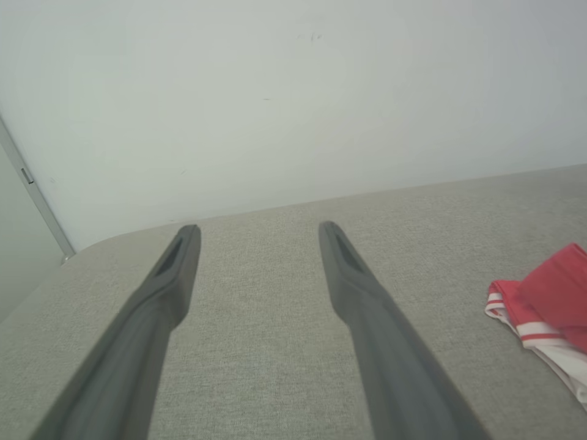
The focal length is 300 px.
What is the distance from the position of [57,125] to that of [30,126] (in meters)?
0.060

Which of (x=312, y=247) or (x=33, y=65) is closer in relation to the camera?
(x=312, y=247)

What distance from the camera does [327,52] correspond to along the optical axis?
0.551 meters

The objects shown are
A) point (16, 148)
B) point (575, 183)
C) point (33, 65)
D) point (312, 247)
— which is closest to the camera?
point (312, 247)

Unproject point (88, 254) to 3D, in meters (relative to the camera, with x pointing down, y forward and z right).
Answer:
(0.057, 0.470, -0.335)

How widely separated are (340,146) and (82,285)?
1.699ft

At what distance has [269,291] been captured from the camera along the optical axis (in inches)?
12.12

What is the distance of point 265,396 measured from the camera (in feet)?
0.714

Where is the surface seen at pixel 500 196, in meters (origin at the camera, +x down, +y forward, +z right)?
(-0.032, 0.416, 0.281)

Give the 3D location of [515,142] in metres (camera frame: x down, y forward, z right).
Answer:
(-0.164, 0.644, 0.471)

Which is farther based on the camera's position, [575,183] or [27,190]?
[27,190]

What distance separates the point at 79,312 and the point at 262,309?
22.1cm

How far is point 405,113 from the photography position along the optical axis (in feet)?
1.996

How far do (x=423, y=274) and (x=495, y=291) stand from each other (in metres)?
0.059

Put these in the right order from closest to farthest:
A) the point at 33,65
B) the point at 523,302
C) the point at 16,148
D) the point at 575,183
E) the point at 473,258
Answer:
1. the point at 523,302
2. the point at 473,258
3. the point at 575,183
4. the point at 33,65
5. the point at 16,148

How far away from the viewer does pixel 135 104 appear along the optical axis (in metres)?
0.579

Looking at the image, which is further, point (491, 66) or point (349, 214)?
point (491, 66)

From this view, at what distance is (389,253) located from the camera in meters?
0.334

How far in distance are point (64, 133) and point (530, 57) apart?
95.0 cm

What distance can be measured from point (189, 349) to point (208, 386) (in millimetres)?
42

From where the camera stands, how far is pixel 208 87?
0.570 metres

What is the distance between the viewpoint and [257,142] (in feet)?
2.049

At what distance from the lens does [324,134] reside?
622 mm
